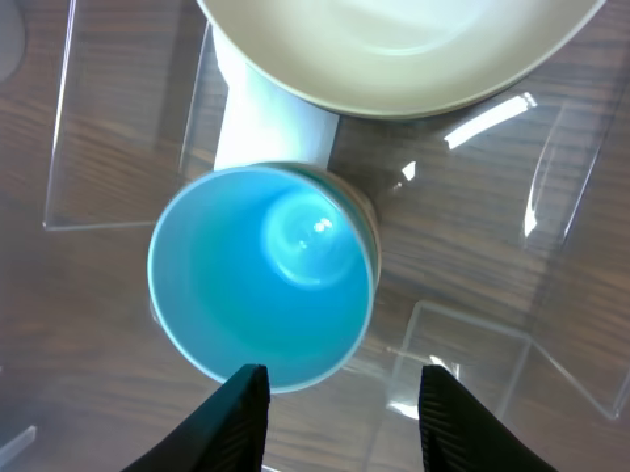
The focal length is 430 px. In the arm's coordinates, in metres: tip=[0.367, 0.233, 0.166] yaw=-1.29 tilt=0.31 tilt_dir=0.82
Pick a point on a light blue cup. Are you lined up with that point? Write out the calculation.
Light blue cup: at (263, 261)
Going straight down, the gripper lands at: (383, 247)
Offset right in the picture ≈ -0.054 m
Offset up in the picture ≈ 0.003 m
Picture right, in the arm's axes = (cos(yaw), sin(yaw)) = (cos(-1.29), sin(-1.29)) = (0.277, -0.961)
Picture up, in the arm's axes = (-sin(yaw), cos(yaw)) = (0.961, 0.277)
Move = offset right × picture right + offset up × picture up = -0.054 × (0.277, -0.961) + 0.003 × (0.961, 0.277) = (-0.012, 0.053) m
Target = tip + move = (0.367, 0.233) + (-0.012, 0.053) = (0.355, 0.286) m
Length of the move = √((-0.012)² + 0.053²) = 0.054 m
Lined up (within 0.02 m)? 0.054 ≥ 0.02, so no
